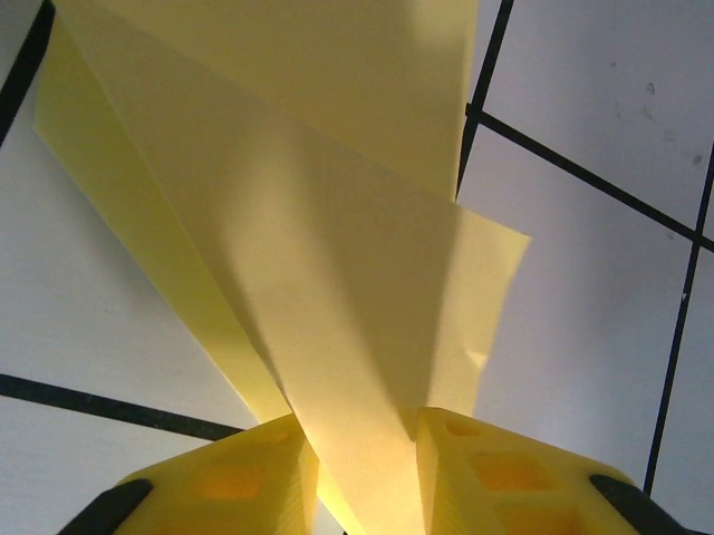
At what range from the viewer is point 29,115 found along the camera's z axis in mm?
88

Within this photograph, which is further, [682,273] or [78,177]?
[682,273]

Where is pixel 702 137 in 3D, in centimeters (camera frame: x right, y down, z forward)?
(12.6, -4.9, 15.9)

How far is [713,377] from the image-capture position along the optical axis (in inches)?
6.18

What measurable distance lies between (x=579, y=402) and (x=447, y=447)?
84 mm

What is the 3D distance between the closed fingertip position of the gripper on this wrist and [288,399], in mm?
20

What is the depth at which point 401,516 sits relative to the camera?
4.39 inches

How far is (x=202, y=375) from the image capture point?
0.321ft

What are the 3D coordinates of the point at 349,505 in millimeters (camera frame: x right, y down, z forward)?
(-2, 55, 103)

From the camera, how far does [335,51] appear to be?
0.11 metres

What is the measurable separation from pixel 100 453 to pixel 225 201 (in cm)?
5.9

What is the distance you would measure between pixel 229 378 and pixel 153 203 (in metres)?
0.04

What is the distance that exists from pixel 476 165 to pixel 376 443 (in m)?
0.08

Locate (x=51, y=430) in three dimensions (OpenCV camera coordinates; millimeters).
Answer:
(-61, 32, 88)

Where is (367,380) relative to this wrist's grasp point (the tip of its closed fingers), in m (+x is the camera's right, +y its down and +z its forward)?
(0.001, -0.008, 0.015)

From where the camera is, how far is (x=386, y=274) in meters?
0.11

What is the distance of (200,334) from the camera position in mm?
97

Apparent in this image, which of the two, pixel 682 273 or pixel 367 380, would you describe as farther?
pixel 682 273

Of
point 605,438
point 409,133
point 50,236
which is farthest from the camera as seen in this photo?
point 605,438

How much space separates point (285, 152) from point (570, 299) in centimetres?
9.6

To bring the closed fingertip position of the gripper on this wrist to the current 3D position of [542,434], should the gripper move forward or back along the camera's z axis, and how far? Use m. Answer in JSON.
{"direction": "forward", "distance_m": 0.037}

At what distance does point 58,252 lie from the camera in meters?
0.09

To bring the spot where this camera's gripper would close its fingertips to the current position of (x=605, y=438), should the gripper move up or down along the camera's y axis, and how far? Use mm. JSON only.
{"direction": "down", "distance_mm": 18}

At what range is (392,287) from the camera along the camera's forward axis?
111 millimetres

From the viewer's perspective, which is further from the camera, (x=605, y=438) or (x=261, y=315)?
(x=605, y=438)

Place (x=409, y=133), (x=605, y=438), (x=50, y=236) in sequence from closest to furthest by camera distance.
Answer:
(x=50, y=236)
(x=409, y=133)
(x=605, y=438)

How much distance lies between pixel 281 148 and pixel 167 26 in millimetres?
36
